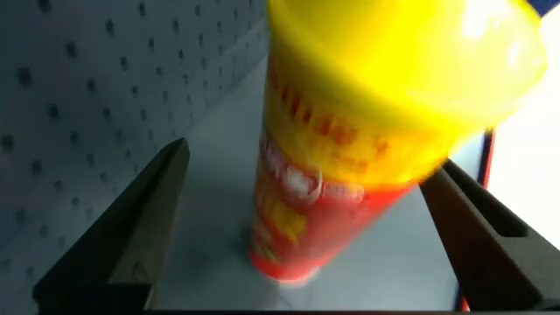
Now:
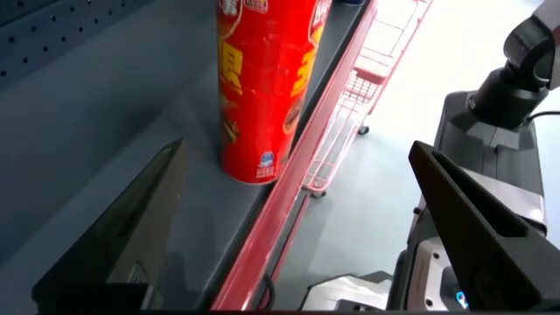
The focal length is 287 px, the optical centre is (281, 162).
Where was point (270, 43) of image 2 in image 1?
moved
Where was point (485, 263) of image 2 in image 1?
on the gripper
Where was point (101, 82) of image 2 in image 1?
[213, 192]
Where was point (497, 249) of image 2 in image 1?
on the gripper
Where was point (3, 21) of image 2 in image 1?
[118, 136]
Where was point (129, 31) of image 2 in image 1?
[234, 104]
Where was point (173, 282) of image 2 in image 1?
out of view
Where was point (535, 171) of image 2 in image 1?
out of view
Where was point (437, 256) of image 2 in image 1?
out of view
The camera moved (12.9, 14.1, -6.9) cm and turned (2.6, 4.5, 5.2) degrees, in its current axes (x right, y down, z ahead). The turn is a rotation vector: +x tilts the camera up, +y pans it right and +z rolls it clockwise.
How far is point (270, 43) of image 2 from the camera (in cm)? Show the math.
Match in image 1: it moved, so can't triangulate
Depth: about 15.7 cm
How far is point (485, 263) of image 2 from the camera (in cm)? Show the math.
Match in image 1: it moves with the camera, so can't triangulate
Depth: about 8.1 cm
